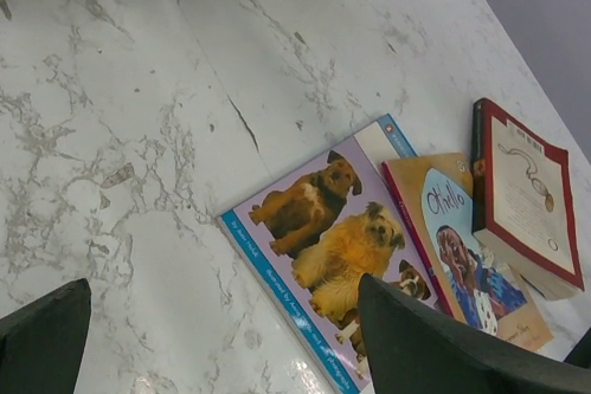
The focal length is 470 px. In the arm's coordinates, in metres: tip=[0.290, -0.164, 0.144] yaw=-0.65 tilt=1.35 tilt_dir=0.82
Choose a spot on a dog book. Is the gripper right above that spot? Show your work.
Dog book: at (480, 290)
Spot straight below the gripper: (124, 359)
Offset right in the image ≈ 0.304 m
Offset up in the image ≈ 0.081 m
Image right, in the arm's axes = (cos(yaw), sin(yaw)) = (cos(-0.65), sin(-0.65)) = (0.796, -0.605)
Image up, in the arm's axes = (-sin(yaw), cos(yaw)) = (0.605, 0.796)
Move = offset right × image right + offset up × image up = 0.304 × (0.796, -0.605) + 0.081 × (0.605, 0.796) = (0.291, -0.119) m
Target = tip + move = (0.290, -0.164) + (0.291, -0.119) = (0.581, -0.283) m
Distance to move = √(0.291² + (-0.119)²) = 0.314 m
Lined up (within 0.02 m)? 0.314 ≥ 0.02, so no
